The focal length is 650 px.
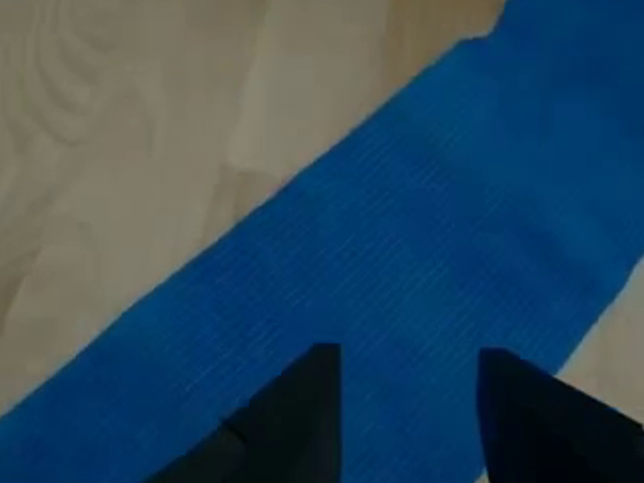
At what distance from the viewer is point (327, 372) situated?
0.303 feet

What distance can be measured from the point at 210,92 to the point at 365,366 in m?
0.102

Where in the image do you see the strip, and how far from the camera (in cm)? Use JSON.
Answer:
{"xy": [465, 238], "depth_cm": 21.1}

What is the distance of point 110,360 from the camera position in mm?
174

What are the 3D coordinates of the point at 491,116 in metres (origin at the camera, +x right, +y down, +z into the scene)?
(0.062, -0.045, 0.234)

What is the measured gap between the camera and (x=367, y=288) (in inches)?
7.77

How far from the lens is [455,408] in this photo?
0.186 m

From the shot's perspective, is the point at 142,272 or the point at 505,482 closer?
the point at 505,482

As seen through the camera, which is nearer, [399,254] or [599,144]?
[399,254]

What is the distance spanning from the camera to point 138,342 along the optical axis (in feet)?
0.581

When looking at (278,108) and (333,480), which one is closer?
(333,480)

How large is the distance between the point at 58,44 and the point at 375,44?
107mm

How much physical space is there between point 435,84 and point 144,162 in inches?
4.21

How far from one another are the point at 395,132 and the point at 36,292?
123mm

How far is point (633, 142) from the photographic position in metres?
0.243

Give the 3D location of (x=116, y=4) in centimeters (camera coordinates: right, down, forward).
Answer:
(-6.9, -7.9, 22.2)

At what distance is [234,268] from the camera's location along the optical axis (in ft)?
0.628

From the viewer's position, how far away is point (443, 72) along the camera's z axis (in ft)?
0.781
